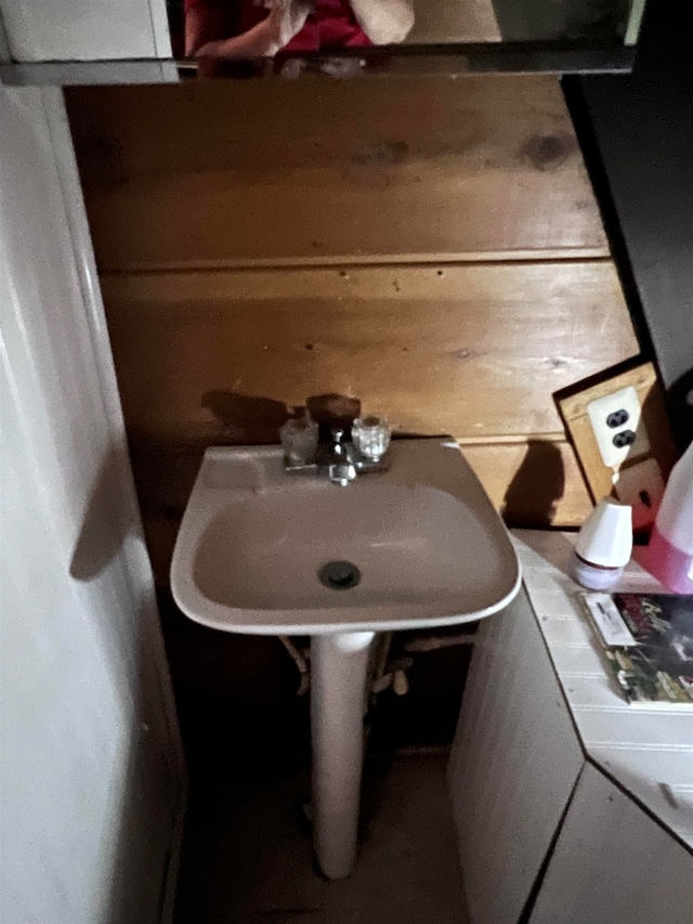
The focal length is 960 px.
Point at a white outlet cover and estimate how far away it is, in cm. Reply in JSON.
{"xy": [610, 432], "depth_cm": 138.1}
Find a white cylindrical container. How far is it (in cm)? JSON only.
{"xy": [603, 545], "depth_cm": 128.7}
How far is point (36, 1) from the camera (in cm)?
102.0
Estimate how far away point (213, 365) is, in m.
1.323
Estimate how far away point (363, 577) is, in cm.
134.6
